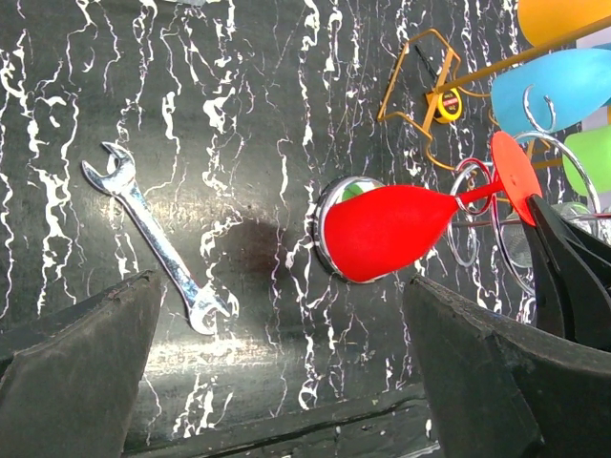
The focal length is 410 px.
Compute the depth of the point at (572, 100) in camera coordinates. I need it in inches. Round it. about 16 inches
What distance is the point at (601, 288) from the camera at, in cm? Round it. about 26 centimetres
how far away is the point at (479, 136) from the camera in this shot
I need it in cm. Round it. about 73 centimetres
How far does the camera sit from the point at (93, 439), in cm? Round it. about 10 centimetres
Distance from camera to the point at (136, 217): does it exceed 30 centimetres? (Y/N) Y
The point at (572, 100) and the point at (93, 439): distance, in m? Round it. about 0.47 metres
